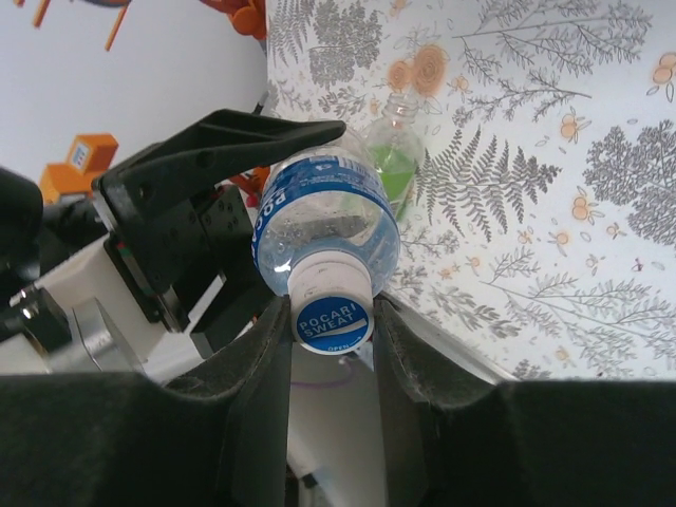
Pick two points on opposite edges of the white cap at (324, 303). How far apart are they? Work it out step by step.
Actual span ≈ 2.7 cm
Opposite edges: (292, 306), (372, 299)
Span in the image = √((372 − 292)² + (306 − 299)²) = 80 px
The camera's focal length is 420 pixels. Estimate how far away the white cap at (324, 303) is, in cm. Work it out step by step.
Distance from the camera = focal length × actual span / span in the image = 420 × 2.7 / 80 = 14.2 cm
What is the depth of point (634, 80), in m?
0.257
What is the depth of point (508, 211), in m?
0.352
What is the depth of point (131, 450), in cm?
3.2
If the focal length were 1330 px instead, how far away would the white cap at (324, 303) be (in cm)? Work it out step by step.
Distance from the camera = focal length × actual span / span in the image = 1330 × 2.7 / 80 = 44.9 cm
